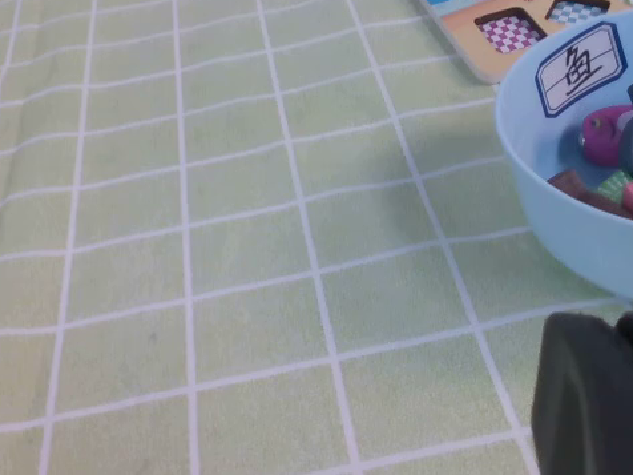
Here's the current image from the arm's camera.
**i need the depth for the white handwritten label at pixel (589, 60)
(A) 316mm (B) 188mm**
A

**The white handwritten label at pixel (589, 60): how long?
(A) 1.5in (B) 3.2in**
A

